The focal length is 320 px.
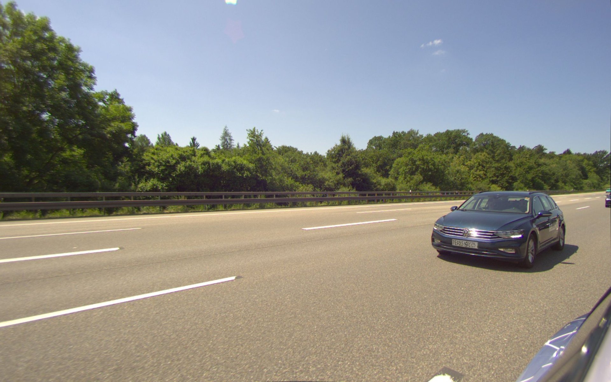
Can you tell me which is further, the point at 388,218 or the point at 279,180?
the point at 279,180

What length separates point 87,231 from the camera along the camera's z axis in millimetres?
10239

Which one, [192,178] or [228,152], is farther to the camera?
[228,152]

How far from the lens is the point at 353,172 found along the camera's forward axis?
37.2 m

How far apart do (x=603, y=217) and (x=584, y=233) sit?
872cm

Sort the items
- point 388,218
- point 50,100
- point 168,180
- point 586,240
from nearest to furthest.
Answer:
point 586,240, point 388,218, point 50,100, point 168,180

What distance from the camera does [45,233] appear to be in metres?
9.75

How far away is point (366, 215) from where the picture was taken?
1647cm

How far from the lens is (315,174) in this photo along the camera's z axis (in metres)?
35.1

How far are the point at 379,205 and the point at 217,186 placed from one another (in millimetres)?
13136

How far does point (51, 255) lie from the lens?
22.0 feet

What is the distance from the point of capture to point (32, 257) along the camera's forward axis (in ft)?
21.2

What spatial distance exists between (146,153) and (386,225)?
756 inches

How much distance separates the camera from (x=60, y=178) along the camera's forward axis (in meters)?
19.7

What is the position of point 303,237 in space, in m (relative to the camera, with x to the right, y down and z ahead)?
(0.07, 1.41, 9.21)

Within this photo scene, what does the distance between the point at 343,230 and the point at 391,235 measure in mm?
1632

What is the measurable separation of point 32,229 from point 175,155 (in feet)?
42.8

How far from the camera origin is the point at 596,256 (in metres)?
6.95

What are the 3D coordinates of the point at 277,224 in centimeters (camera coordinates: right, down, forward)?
(-97, 141, 1244)

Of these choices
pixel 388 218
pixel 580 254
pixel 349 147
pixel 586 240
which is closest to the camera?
pixel 580 254

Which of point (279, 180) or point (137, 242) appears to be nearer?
point (137, 242)

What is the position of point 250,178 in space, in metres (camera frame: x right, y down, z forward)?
(-4.26, -0.74, 26.50)

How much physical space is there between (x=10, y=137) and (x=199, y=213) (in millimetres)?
10565
